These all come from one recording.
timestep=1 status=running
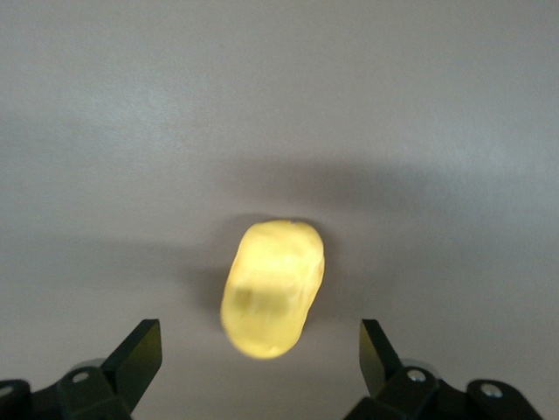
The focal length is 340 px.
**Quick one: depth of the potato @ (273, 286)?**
19.4 cm

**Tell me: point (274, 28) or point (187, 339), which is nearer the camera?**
point (274, 28)

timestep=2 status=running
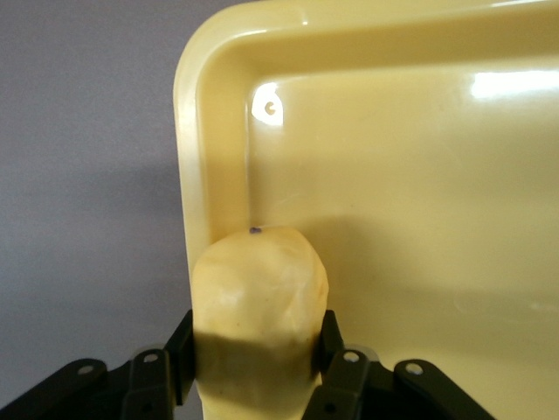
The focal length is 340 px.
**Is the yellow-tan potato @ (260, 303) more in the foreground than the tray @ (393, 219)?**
yes

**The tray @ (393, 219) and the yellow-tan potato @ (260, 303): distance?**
8.7 cm

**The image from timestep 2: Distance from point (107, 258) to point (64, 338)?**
9.5 cm

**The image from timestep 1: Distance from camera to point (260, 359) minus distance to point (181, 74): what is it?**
3.7 cm

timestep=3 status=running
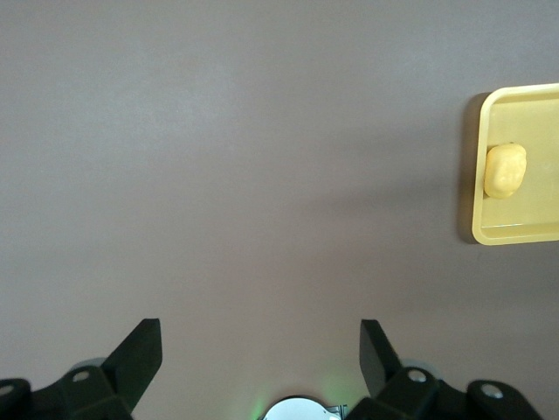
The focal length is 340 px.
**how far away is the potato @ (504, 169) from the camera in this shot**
54.2 cm

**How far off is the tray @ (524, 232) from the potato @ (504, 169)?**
14.2 cm

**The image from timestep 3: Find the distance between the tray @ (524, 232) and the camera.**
60.1 cm

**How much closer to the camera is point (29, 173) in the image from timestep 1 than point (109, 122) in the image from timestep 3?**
34.4 cm

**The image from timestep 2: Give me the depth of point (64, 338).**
27.8 cm

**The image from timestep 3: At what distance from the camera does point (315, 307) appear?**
65.0 cm

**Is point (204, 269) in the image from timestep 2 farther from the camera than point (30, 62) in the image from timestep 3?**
no

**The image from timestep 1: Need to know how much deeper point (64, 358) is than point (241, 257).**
4.4 cm

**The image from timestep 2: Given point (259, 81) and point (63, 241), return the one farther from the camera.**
point (63, 241)

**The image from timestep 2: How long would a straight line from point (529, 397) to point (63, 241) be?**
31.2 cm

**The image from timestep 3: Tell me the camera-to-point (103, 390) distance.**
10.1 cm

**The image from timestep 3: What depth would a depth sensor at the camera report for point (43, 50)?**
53.6 cm

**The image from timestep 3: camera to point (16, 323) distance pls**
67.0 cm

